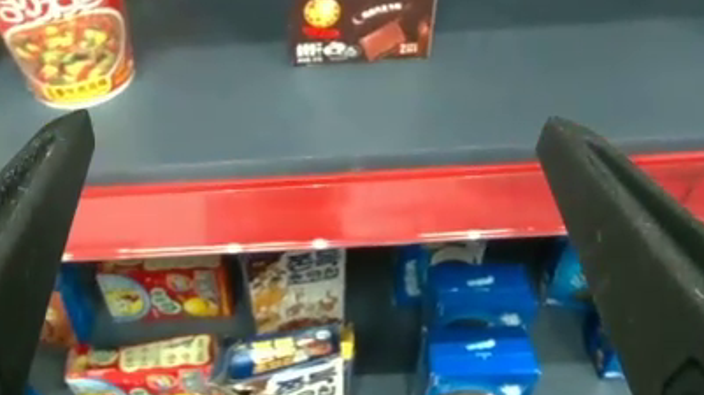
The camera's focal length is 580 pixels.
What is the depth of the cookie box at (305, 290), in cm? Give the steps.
Physical size ~ 10.3 cm
Edges: (250, 294), (342, 288)
Apparent size = sqrt((342 - 250)**2 + (294 - 288)**2) = 92 px
Depth = focal length * physical size / apparent size = 580 * 10.3 / 92 = 64.9 cm
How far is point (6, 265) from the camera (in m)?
0.09
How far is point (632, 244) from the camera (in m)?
0.09
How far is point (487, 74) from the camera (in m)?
0.36
